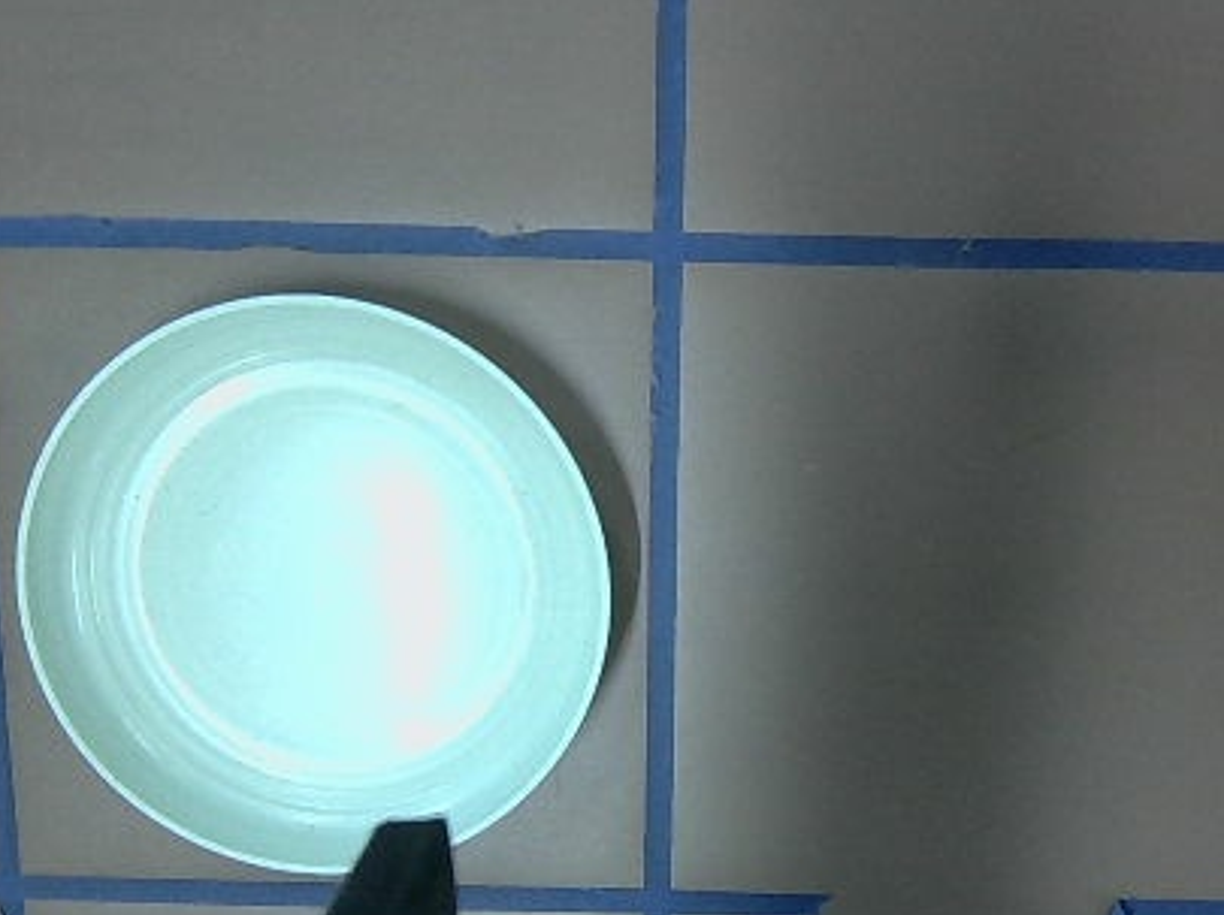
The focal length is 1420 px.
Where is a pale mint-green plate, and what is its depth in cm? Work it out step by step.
Position in the image: (315, 557)
Opposite edges: (32, 651), (594, 507)
Size in the image = √((594 − 32)² + (651 − 507)²) = 580 px
True size ≈ 19.8 cm
Distance = focal length × true size / size in the image = 1420 × 19.8 / 580 = 48.5 cm
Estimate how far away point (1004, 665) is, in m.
0.502
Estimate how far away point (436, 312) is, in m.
0.478
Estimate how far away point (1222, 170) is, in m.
0.468
